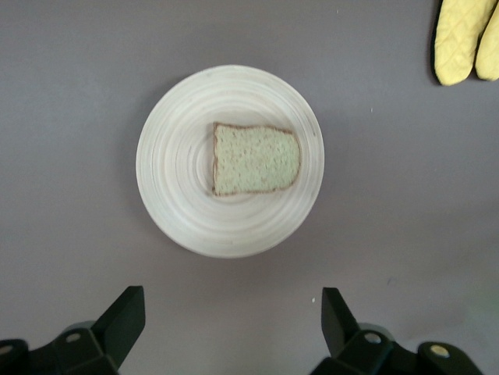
* **distance, fingertips to the plate seen at [238, 226]:** 36.0 cm
* **distance, fingertips to the bread seen at [257, 158]:** 34.6 cm
